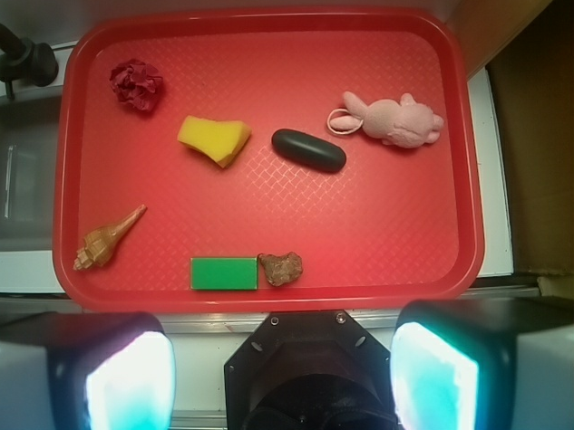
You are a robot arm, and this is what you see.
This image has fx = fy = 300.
- What's the distance from my viewpoint to the spot at pixel x=28, y=134 in millimetres?
- 324 millimetres
- How far is the spot at pixel x=407, y=256 from me, looking through this camera in millimetres?
- 310 millimetres
- What's the distance to the spot at pixel x=59, y=214 from the camera position in millimetres?
- 288 millimetres
- Check whether the spot at pixel x=305, y=321 lies at a greater depth than the spot at pixel x=384, y=91. (Y/N)
- N
